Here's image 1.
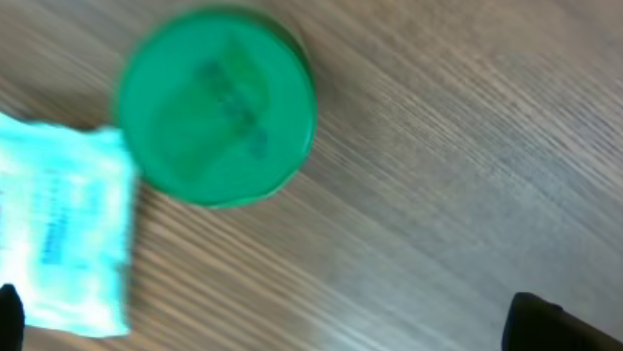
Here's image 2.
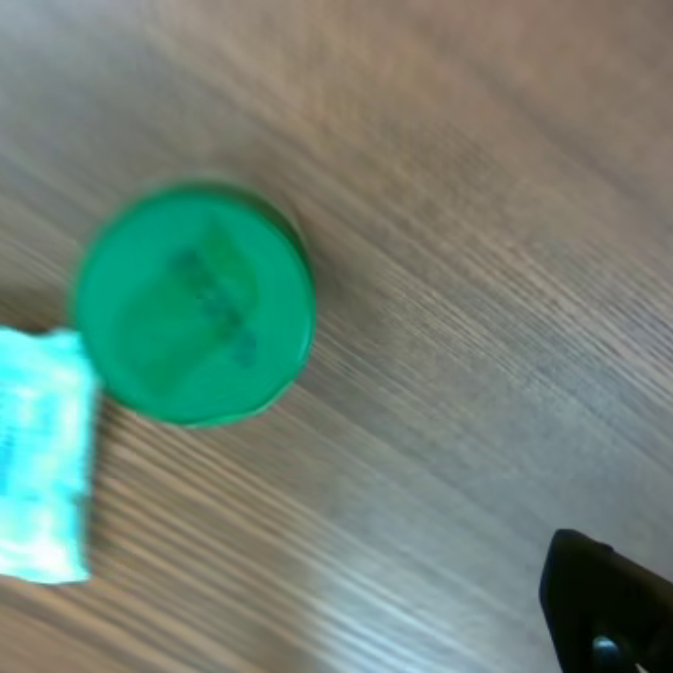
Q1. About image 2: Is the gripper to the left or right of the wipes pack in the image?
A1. right

